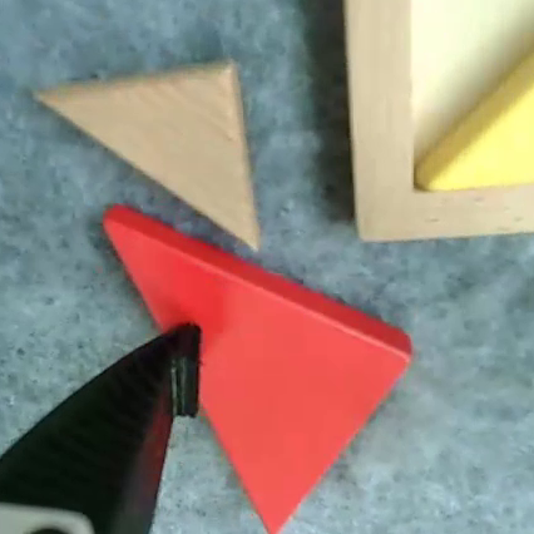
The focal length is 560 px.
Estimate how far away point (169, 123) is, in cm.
9.6
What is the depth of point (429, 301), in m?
0.117
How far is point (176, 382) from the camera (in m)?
0.109
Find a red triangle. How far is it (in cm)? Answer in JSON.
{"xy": [287, 372], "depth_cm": 11.9}
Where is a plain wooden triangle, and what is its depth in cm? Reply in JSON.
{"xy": [166, 127], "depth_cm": 9.7}
